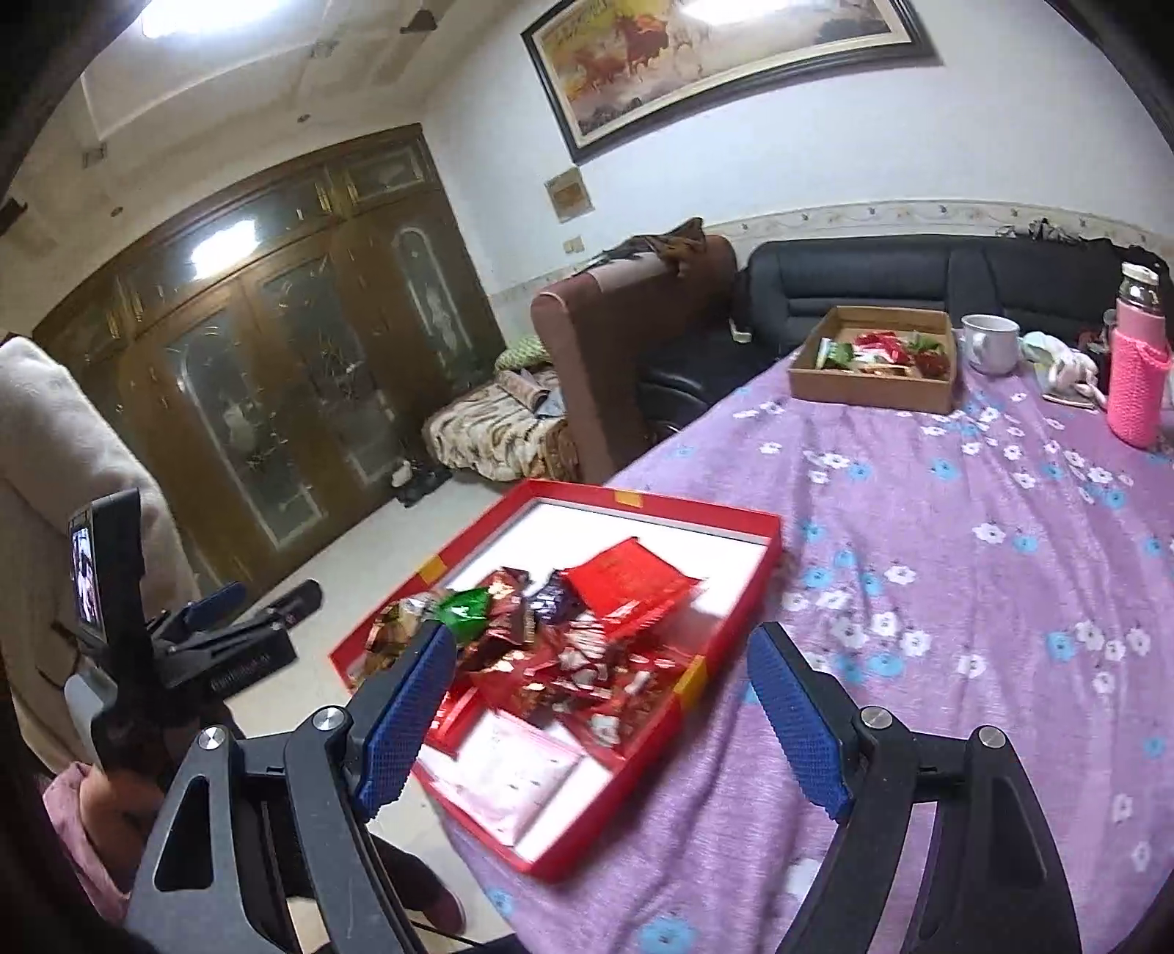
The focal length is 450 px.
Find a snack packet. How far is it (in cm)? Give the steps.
Position in the image: (632, 584)
Edge pixels: (590, 611), (666, 561)
Span in the image = √((666 − 590)² + (611 − 561)²) = 91 px
Actual span ≈ 5.4 cm
Depth = focal length × actual span / span in the image = 450 × 5.4 / 91 = 26.7 cm
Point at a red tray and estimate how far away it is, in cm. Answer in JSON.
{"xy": [748, 591], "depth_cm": 25.3}
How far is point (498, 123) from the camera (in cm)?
203.7
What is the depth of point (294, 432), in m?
2.407
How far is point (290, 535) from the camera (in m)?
2.477
